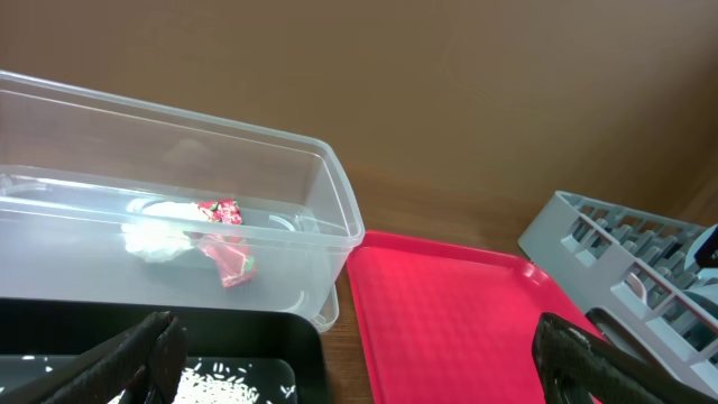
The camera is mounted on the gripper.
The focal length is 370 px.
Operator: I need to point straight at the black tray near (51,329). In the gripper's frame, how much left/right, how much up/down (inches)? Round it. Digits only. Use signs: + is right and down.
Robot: [-7, 4]
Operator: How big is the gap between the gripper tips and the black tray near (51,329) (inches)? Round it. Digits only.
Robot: 9
